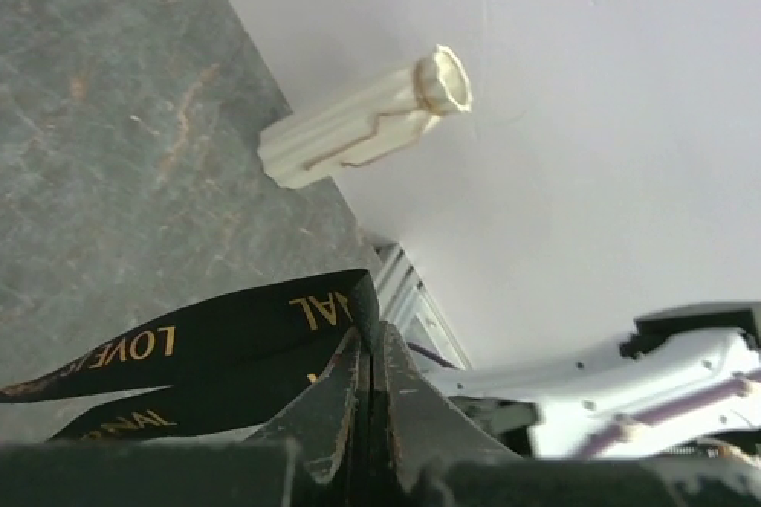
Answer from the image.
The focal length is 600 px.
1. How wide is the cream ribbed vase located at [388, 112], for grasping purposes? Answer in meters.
0.076 m
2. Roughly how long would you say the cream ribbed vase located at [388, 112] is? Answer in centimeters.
24.8 cm
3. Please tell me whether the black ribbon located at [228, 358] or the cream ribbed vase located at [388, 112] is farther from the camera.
the cream ribbed vase
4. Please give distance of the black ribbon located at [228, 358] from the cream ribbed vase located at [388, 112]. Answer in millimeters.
454 mm
